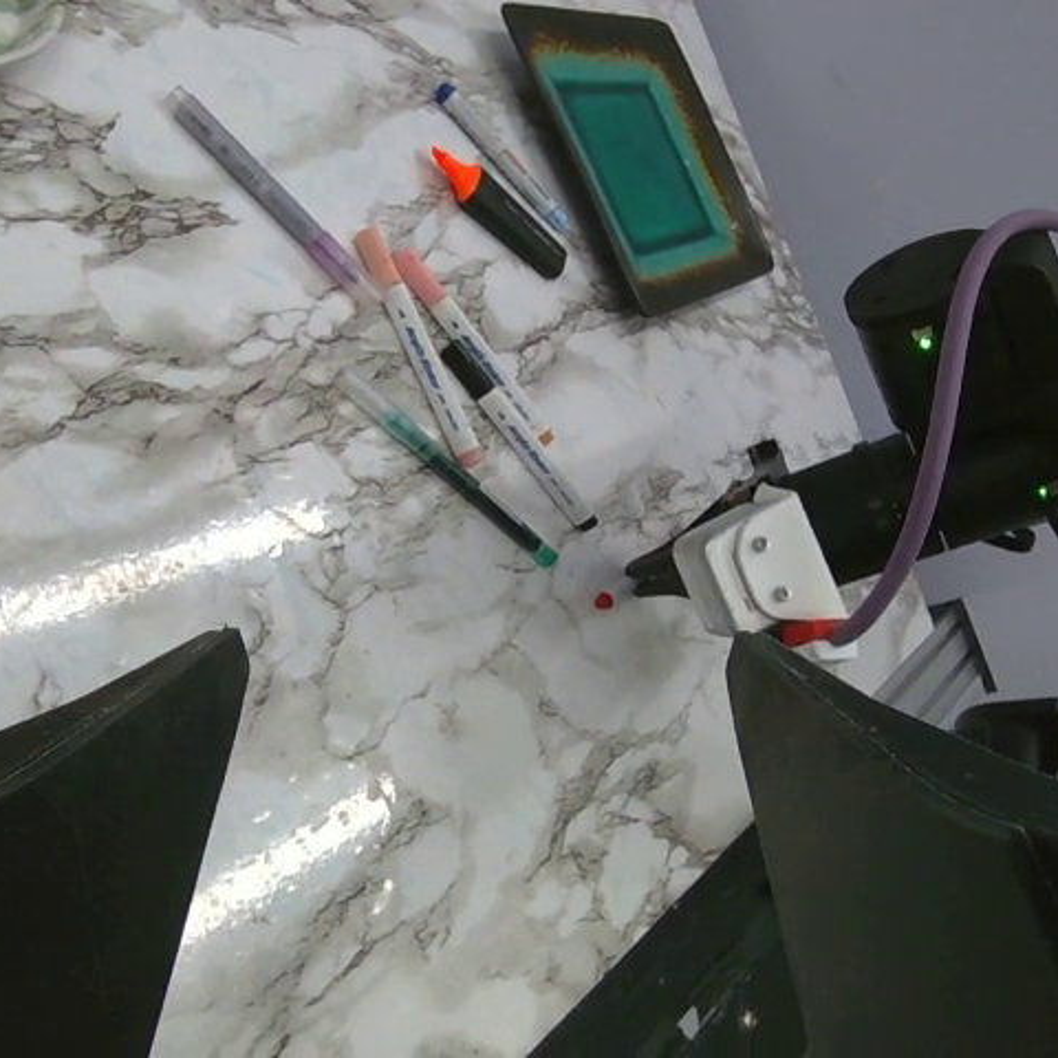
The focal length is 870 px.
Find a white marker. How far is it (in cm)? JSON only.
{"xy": [371, 243], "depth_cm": 40.8}
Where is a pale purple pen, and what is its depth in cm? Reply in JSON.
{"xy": [199, 122], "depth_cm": 36.0}
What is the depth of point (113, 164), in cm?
33.6
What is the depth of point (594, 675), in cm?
44.9
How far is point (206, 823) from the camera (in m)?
0.132
